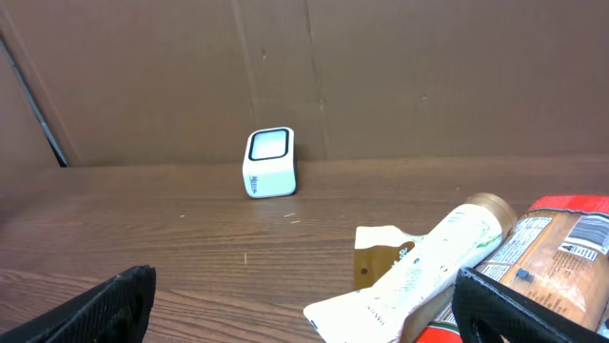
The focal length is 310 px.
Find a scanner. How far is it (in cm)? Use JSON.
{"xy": [268, 163], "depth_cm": 53.2}
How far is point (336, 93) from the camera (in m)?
0.603
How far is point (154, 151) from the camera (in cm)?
81.8
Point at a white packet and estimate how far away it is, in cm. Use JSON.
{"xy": [418, 276], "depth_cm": 24.0}
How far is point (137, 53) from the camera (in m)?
0.700
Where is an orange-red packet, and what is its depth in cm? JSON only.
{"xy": [551, 249], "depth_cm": 25.6}
